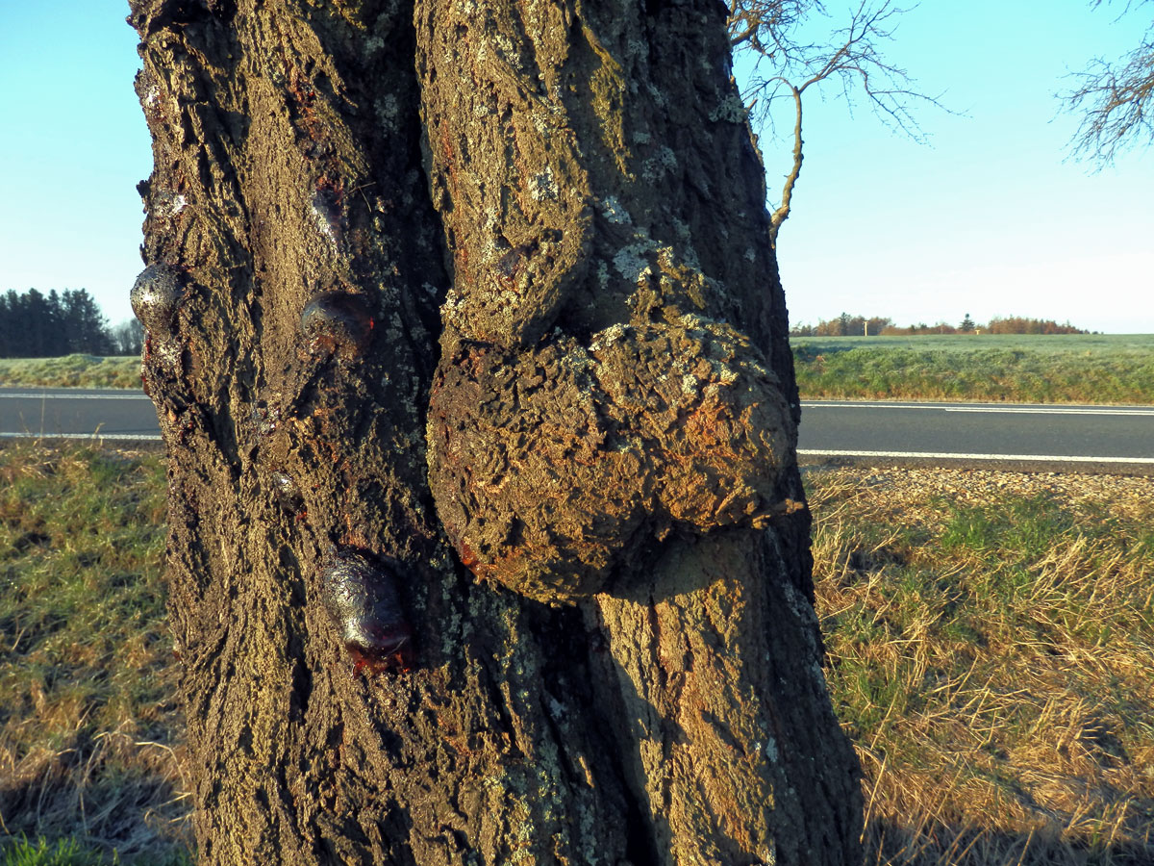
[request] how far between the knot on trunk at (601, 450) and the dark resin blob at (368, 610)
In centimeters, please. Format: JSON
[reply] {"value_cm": 19.5}
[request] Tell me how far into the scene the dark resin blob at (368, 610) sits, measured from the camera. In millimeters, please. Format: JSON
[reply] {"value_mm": 691}
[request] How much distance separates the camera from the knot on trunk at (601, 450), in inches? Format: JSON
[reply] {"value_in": 25.4}
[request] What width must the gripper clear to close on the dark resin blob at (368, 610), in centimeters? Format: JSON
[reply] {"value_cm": 4.6}
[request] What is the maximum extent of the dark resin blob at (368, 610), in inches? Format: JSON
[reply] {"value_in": 3.5}
